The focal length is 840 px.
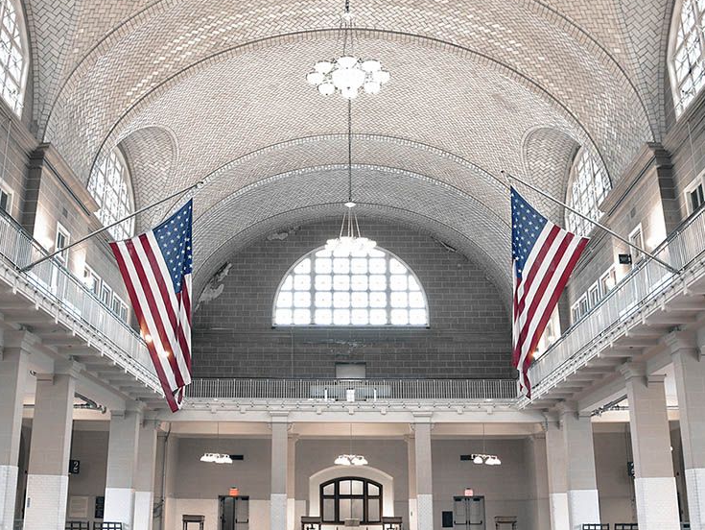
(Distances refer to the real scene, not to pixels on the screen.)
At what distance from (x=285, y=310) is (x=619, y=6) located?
866 inches

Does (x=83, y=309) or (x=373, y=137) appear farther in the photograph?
(x=373, y=137)

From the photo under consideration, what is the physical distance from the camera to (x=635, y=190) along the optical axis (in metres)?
21.8

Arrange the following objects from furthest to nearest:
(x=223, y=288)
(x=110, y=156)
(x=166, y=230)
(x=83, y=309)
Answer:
(x=223, y=288) → (x=110, y=156) → (x=83, y=309) → (x=166, y=230)

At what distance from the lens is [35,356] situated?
20.2 metres

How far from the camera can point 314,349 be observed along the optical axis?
122 ft

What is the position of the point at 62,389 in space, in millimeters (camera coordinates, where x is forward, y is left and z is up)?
(21423, 7425, -3184)

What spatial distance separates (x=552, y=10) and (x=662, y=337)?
322 inches

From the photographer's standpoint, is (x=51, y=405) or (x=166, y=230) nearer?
(x=166, y=230)

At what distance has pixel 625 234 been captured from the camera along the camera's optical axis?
22.8 m

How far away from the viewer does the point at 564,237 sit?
1613cm

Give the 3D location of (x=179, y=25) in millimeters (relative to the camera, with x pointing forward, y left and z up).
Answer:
(21907, 4503, 6240)

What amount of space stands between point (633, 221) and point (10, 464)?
16.3m

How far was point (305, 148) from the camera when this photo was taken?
1231 inches

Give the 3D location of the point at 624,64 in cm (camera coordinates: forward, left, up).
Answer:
(2041, -661, 485)

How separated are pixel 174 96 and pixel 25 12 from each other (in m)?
6.51

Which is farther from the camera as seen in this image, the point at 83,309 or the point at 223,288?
the point at 223,288

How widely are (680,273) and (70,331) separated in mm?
13087

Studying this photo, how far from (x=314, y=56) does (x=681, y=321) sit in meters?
13.4

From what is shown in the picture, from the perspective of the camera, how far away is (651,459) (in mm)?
21168

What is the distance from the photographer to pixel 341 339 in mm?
37404

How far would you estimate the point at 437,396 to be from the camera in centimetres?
3658

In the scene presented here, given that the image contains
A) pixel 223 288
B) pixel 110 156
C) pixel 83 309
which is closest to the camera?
pixel 83 309
